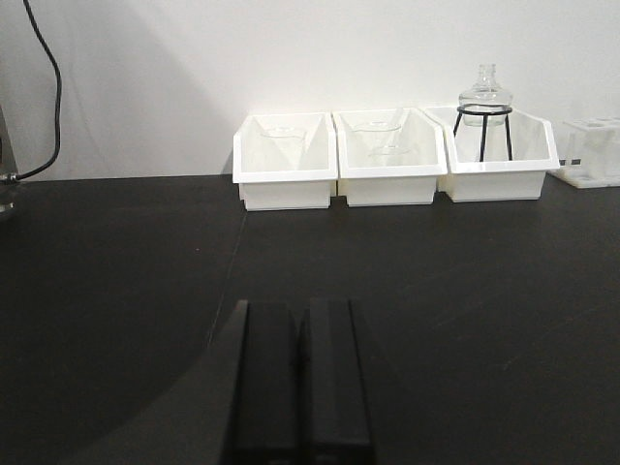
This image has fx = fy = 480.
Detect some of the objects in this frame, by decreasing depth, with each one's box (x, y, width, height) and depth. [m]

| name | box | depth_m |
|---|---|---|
| white plastic bin | [233, 112, 105, 98] | 0.867 |
| white plastic bin | [333, 108, 114, 98] | 0.782 |
| white plastic bin | [552, 117, 68, 71] | 0.776 |
| black metal stand | [453, 104, 59, 58] | 0.740 |
| clear glass bottle | [459, 64, 53, 62] | 0.720 |
| white plastic bin | [423, 107, 136, 95] | 0.699 |

